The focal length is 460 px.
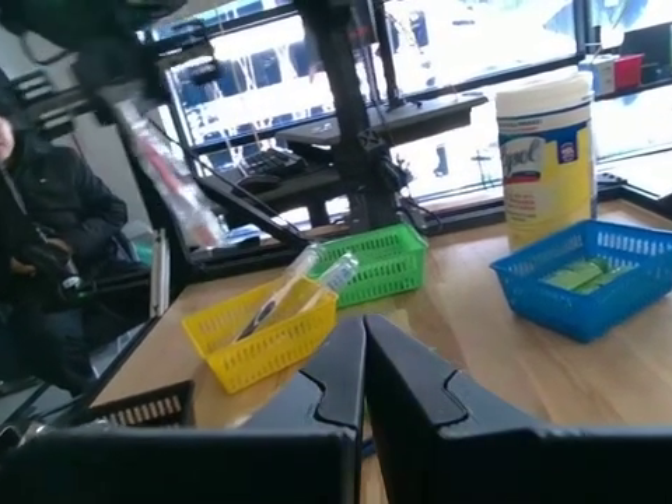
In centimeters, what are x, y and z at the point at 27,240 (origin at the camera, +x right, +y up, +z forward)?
(-54.3, 2.1, 77.7)

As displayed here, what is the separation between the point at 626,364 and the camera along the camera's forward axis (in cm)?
36.8

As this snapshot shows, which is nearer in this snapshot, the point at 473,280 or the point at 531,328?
the point at 531,328

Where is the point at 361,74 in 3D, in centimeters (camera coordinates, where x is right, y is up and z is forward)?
(3.7, 25.9, 66.1)

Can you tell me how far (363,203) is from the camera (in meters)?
0.739

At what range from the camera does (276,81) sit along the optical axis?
131.05 inches

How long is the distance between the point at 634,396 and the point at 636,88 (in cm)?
224.4

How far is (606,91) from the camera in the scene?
207.4cm

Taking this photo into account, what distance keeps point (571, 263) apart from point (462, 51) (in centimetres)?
323.4

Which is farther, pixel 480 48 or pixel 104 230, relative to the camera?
pixel 480 48

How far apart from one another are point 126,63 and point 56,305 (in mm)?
605

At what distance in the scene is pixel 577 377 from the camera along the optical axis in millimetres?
367

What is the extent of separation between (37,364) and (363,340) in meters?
1.660

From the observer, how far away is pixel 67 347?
4.712 ft

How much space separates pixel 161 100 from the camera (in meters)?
0.417

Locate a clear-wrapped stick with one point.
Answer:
[170,172]

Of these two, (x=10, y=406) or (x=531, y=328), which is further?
(x=10, y=406)

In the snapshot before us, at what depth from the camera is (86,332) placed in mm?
1496
